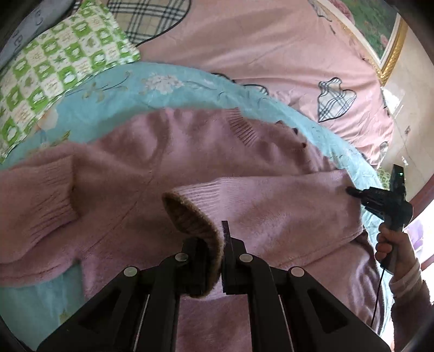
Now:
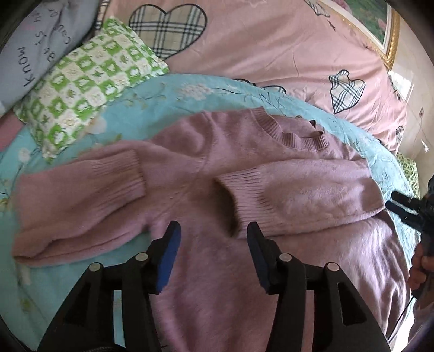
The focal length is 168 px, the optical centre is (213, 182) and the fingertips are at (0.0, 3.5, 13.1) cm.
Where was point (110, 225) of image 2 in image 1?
[45, 252]
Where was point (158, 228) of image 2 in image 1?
[90, 264]
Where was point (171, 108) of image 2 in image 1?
[130, 102]
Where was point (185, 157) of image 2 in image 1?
[130, 168]
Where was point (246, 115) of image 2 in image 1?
[216, 116]
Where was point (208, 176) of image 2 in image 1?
[155, 194]
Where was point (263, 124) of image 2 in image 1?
[236, 129]
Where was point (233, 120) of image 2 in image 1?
[199, 121]
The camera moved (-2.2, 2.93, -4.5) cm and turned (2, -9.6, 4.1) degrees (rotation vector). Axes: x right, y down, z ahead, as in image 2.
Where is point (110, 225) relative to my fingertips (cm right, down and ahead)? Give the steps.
In image 1: (45, 252)
Lens distortion: too large to triangulate
Depth by eye ~ 14.2 cm
Right of the camera ~ -10.4 cm
Down from the camera ~ 4.4 cm
From the fingertips = (right, down, depth) - fingertips = (-10.4, 4.4, 14.2) - (0.0, 3.5, 13.1) = (-10.4, 0.9, 1.1) cm
Between the fingers? no
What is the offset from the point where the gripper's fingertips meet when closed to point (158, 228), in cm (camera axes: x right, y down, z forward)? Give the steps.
In image 1: (90, 264)
Lens distortion: too large to triangulate
Depth by eye ~ 15.3 cm
Right of the camera ~ -5.4 cm
Down from the camera ~ 4.6 cm
From the fingertips = (right, down, depth) - fingertips = (-5.4, 4.6, 15.3) - (0.0, 3.5, 13.1) = (-5.4, 1.1, 2.2) cm
Between the fingers? no
